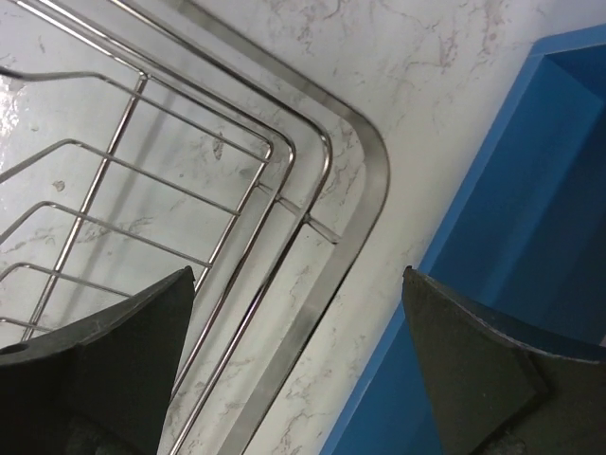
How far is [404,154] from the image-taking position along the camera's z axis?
229 millimetres

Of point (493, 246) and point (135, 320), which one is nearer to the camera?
point (135, 320)

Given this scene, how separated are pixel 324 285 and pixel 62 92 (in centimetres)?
17.6

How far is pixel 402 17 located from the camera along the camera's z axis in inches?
8.04

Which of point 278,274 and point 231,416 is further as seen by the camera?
point 231,416

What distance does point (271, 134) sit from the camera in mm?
203

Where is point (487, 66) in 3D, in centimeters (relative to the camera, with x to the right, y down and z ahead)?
(11.5, -10.0, 22.7)

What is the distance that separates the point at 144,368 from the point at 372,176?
0.549 ft

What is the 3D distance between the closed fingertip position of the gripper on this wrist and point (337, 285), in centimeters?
9.8

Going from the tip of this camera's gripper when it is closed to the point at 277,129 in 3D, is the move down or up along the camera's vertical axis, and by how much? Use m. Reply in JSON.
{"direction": "up", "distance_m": 0.075}

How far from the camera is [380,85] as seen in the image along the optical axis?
21.2 cm

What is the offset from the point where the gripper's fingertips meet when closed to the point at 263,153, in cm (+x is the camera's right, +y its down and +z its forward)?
(-1.9, -6.2, 5.6)

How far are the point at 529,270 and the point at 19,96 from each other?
1.071 feet

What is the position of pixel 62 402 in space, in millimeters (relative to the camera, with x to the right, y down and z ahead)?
(-45, 32, 69)

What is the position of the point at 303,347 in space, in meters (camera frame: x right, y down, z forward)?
(0.001, 0.079, 0.247)

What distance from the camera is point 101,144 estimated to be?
183 millimetres

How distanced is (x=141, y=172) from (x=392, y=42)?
6.09 inches

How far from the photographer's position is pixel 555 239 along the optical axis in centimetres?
26.7

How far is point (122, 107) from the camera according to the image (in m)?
0.181

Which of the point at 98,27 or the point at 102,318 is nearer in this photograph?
the point at 102,318

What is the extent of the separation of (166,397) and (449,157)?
209mm

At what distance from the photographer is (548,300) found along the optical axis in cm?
28.4

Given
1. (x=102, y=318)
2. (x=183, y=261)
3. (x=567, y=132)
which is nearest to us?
(x=102, y=318)

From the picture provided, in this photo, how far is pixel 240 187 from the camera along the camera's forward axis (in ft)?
0.680

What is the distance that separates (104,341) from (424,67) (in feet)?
0.701

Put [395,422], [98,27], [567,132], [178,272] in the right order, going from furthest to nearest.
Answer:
[395,422] > [567,132] > [98,27] > [178,272]

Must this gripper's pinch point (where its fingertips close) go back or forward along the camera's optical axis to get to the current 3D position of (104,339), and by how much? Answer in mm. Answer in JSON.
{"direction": "back", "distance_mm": 66}
